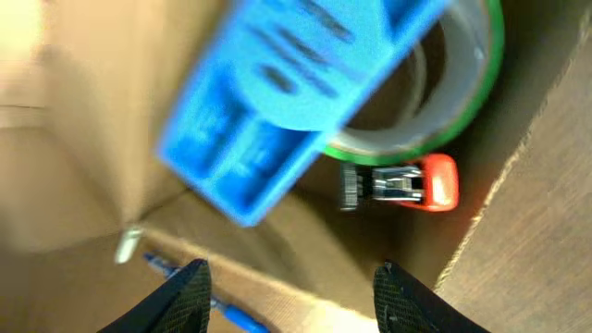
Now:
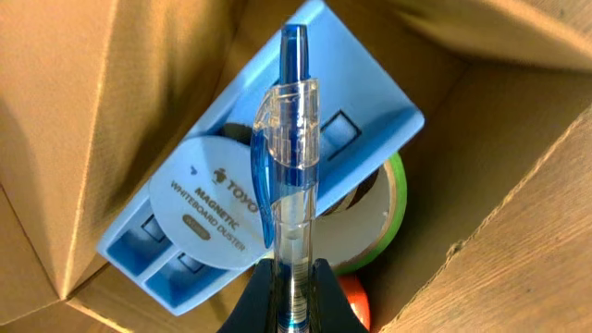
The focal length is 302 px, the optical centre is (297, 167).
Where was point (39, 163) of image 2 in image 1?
[98, 78]
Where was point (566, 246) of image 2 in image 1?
out of view
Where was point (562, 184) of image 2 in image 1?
out of view
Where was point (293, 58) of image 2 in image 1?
moved
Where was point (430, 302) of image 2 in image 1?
[525, 225]
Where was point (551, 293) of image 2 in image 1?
out of view
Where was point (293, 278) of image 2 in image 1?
moved
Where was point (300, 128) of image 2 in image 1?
moved
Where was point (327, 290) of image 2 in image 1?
on the gripper
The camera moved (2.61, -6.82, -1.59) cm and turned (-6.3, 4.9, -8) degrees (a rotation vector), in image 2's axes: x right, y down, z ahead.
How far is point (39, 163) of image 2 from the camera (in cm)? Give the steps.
In image 1: (98, 78)
Lens distortion: small
With the camera's turn undone = (98, 78) rotated by (6.3, -4.9, 8) degrees = (67, 1)
Disparity in y = 1 - 163 = -162 px
Pixels from centre = 1 - 167 = -166 px
Depth = (focal length * move down - pixels from centre * move ahead) / disparity = (302 * (-6.82) - (-166) * (-1.59)) / (-162) = (-2059.64 - 263.94) / (-162) = -2323.58 / (-162) = 14.3 cm
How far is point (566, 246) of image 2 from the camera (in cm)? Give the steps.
In image 1: out of view, so can't triangulate
Depth: about 19.4 cm
